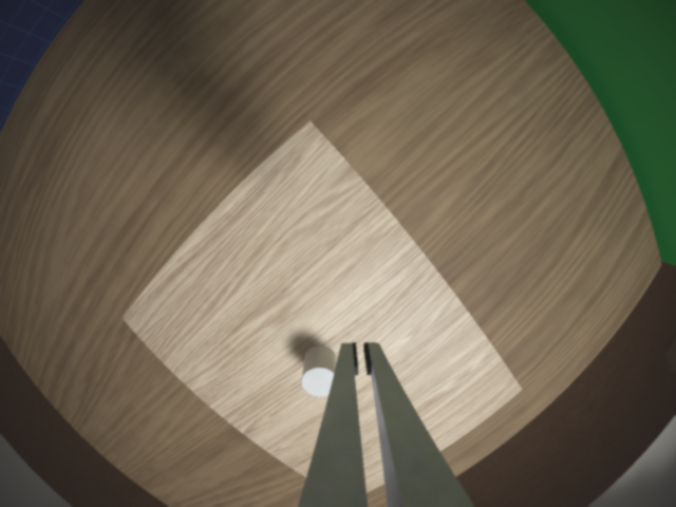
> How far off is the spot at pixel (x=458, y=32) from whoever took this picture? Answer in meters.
The camera is 0.259 m from the spot at pixel (x=458, y=32).
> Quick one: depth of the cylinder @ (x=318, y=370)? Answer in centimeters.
Its depth is about 27.9 cm.
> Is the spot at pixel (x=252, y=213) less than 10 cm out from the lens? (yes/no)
no
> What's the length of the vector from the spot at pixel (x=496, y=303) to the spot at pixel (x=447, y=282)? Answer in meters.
Approximately 0.073 m.
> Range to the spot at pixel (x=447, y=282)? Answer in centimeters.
About 31.3 cm from the camera.
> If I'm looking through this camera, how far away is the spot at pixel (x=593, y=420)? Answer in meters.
The camera is 1.540 m from the spot at pixel (x=593, y=420).
